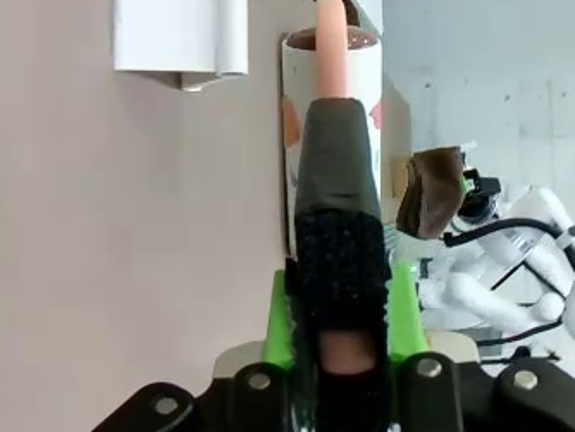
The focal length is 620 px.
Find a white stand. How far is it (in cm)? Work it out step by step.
Pixel: (181, 7)
Endpoints: (114, 20), (247, 20)
Apparent span = 247 - 114 = 133 px
Real span ≈ 11.1 cm
Distance = focal length * real span / apparent span = 620 * 11.1 / 133 = 51.7 cm
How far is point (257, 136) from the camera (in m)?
0.804
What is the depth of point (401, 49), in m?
4.537
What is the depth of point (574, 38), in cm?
421.8
